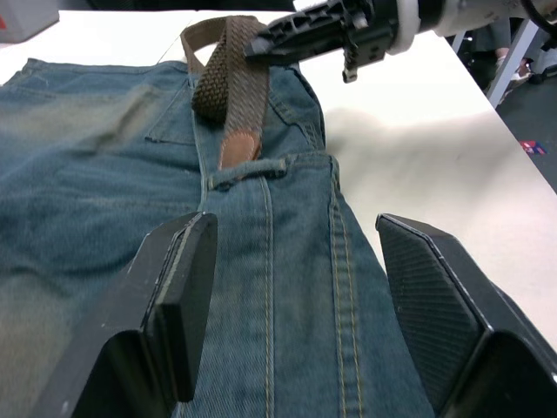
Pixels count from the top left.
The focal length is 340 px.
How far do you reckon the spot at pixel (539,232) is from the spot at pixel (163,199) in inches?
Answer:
Around 11.2 in
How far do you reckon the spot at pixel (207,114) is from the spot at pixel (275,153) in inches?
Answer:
Around 3.0 in
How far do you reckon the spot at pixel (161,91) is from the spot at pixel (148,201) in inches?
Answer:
Around 7.5 in
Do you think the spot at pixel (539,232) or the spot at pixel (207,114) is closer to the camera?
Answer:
The spot at pixel (539,232)
